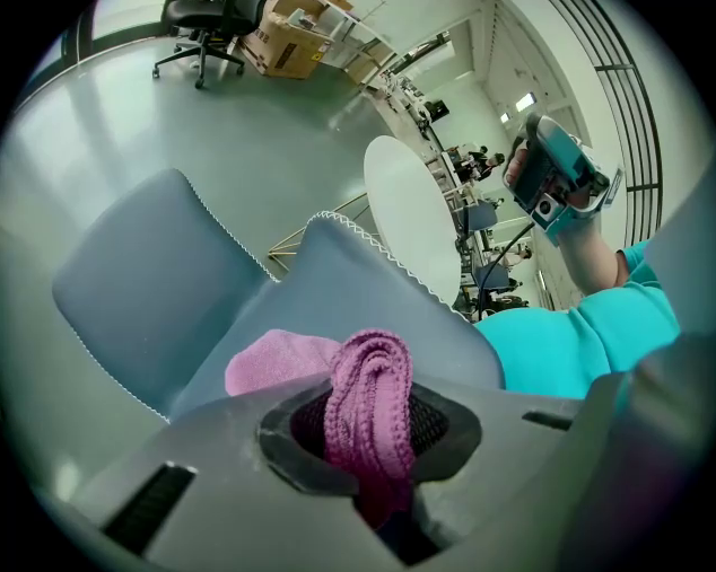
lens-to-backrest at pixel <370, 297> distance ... 150 mm.
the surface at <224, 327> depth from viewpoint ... 271 mm.
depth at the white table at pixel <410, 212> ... 343 mm.
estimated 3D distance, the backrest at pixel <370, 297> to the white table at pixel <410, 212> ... 276 mm.
